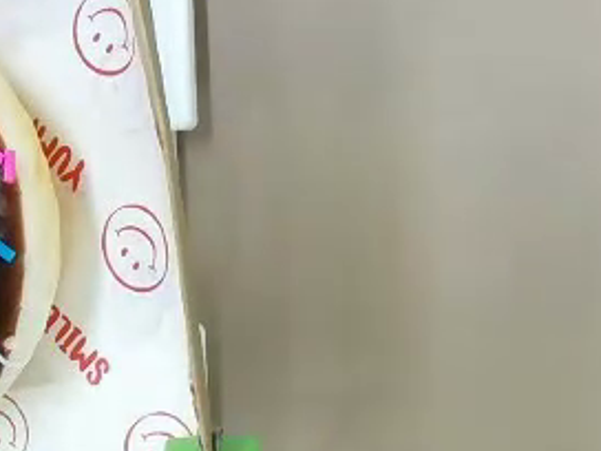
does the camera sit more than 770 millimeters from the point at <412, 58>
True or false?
False
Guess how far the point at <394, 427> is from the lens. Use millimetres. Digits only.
403
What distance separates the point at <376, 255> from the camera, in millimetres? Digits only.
401
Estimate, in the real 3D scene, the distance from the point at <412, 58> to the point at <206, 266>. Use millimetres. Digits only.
152
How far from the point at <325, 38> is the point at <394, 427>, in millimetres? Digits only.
201
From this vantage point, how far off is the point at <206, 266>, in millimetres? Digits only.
422
